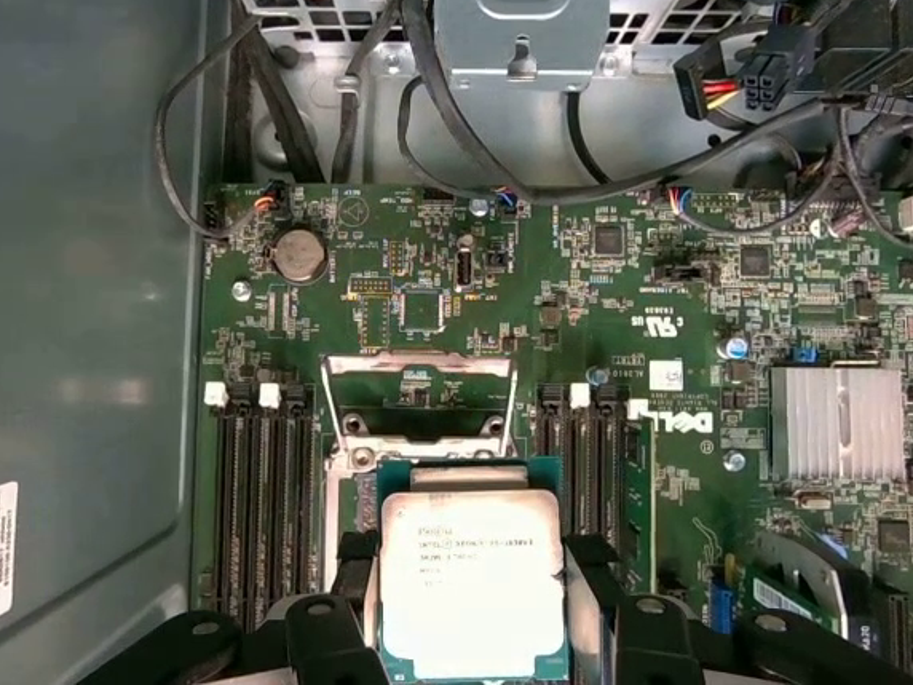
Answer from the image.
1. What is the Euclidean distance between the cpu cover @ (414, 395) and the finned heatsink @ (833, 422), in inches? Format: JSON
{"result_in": 6.2}
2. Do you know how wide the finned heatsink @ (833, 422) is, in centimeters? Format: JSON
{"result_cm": 4.7}
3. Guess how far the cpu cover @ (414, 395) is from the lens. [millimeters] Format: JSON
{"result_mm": 249}
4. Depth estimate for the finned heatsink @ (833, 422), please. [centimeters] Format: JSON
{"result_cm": 23.4}
